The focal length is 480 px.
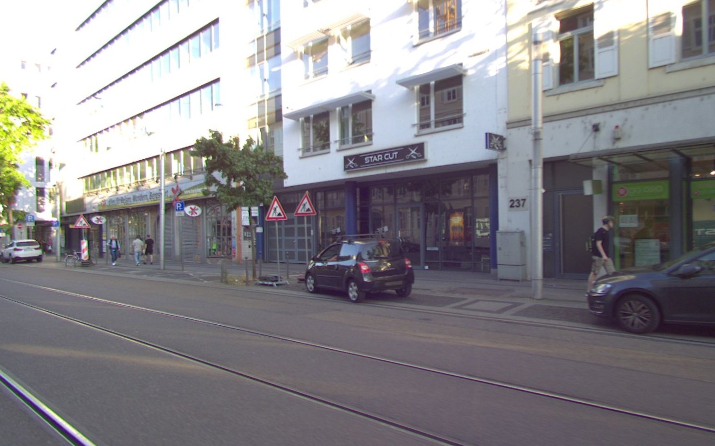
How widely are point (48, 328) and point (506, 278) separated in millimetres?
11070

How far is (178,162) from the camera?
100 ft

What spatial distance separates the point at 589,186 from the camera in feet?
42.7

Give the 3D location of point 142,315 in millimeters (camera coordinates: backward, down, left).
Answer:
(-9838, 1827, 4349)

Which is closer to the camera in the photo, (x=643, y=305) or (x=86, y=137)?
(x=643, y=305)

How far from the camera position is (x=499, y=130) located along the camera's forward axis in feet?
47.0

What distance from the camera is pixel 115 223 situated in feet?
126

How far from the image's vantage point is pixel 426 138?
16.2 meters

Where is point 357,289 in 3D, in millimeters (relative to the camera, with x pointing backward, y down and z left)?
(-11141, 1512, 3)

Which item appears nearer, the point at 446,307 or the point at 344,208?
the point at 446,307

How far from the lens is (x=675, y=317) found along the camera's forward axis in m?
6.95

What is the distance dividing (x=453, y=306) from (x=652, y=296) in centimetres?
411

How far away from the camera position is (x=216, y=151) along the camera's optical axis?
1562 centimetres

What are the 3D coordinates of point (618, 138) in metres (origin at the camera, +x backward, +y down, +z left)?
(-11.95, -2.11, -6.69)

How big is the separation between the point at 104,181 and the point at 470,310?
35524mm

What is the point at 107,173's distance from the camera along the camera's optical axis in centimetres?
3762

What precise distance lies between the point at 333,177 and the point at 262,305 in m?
9.27

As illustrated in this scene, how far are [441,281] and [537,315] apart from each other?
19.3ft

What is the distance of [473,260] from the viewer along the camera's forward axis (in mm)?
16468

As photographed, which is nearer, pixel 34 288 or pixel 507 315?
pixel 507 315

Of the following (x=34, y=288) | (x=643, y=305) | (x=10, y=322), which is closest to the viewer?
(x=643, y=305)

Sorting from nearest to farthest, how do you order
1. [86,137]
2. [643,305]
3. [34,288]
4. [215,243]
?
[643,305], [34,288], [215,243], [86,137]

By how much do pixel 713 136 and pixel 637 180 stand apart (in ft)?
7.98
